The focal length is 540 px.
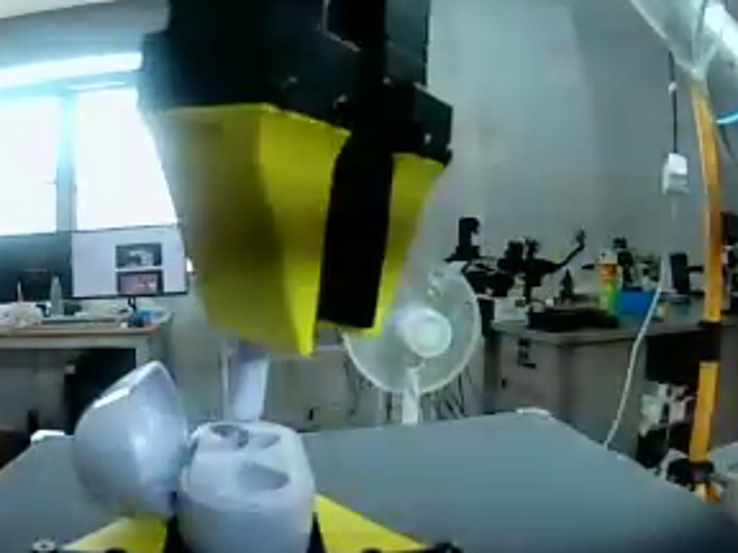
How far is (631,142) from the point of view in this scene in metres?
3.058

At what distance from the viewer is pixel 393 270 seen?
0.361 feet

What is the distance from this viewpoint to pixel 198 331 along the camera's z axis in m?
2.569

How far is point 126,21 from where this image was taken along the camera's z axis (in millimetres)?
2647

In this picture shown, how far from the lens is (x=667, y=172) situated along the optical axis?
0.908 metres

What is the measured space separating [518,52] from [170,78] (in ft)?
10.860

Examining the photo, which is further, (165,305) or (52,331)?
(165,305)

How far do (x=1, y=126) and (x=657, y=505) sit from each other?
339.4cm

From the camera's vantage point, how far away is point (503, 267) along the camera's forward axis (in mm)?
1863

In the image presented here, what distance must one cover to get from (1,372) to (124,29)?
2108mm

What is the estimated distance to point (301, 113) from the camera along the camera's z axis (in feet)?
0.228

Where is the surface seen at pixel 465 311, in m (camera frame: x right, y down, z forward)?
(0.225, 0.078, 1.242)

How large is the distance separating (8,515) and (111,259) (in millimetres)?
2206

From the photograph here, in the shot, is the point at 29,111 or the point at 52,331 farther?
the point at 29,111

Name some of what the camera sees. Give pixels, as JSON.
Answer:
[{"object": "open lavender earbud case", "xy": [221, 487]}, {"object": "small pale earbud", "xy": [242, 385]}]

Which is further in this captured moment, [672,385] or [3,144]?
[3,144]

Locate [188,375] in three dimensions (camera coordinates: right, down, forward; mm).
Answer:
(-897, 498, 2567)

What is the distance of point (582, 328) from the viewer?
5.224 ft
